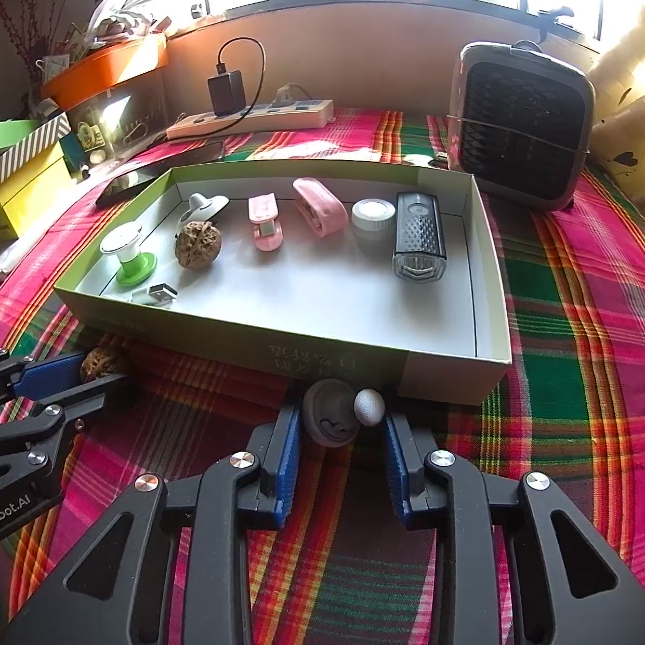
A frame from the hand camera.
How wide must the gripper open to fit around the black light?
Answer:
~2.5 cm
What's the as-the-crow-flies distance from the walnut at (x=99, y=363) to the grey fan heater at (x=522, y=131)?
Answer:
~30.4 cm
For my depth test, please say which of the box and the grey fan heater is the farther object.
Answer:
the grey fan heater
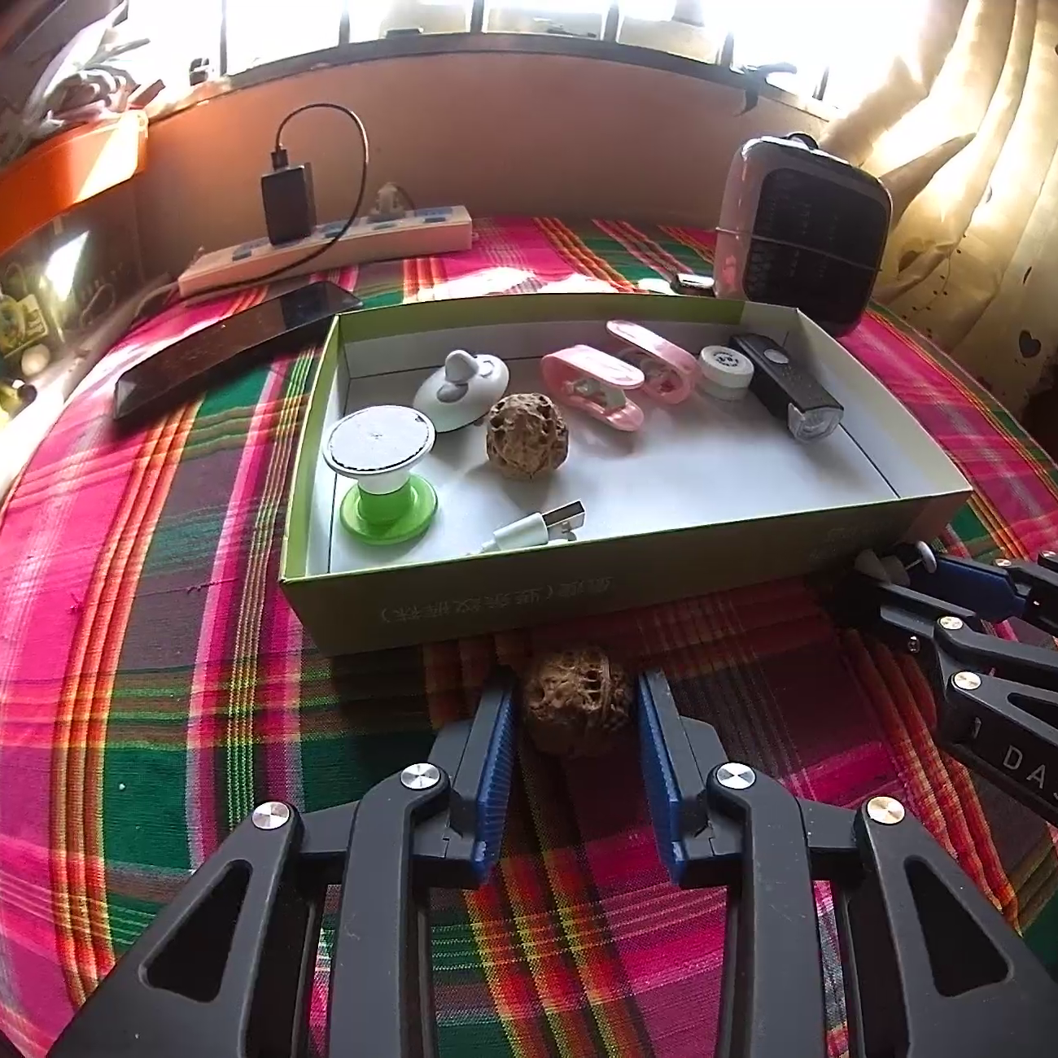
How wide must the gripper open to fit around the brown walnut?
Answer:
~2.5 cm
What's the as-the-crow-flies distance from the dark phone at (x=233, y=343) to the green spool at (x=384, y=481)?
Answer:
~18.5 cm
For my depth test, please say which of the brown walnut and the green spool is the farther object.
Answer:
the green spool
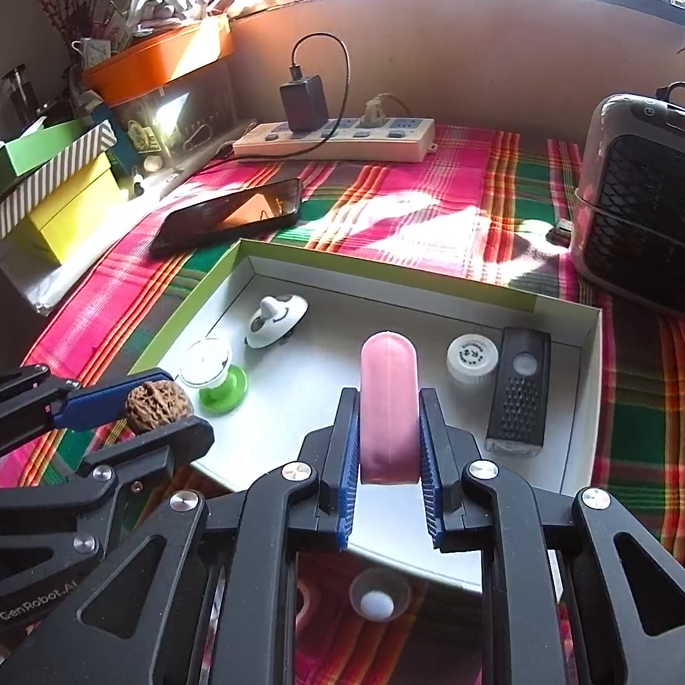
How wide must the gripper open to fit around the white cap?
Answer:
~2.7 cm
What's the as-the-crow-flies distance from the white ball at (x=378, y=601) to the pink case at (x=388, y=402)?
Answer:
~8.0 cm
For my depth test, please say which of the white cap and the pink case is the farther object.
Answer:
the white cap
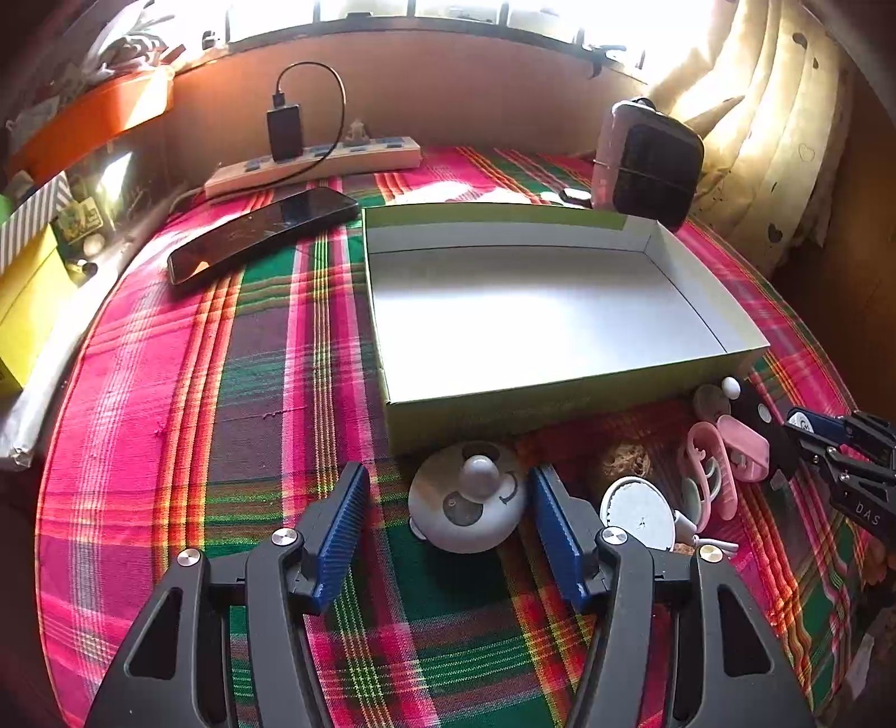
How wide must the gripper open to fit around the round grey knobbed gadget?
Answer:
~4.0 cm
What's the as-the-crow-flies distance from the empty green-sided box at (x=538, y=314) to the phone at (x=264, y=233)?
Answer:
~20.3 cm
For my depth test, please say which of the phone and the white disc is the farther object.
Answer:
the phone
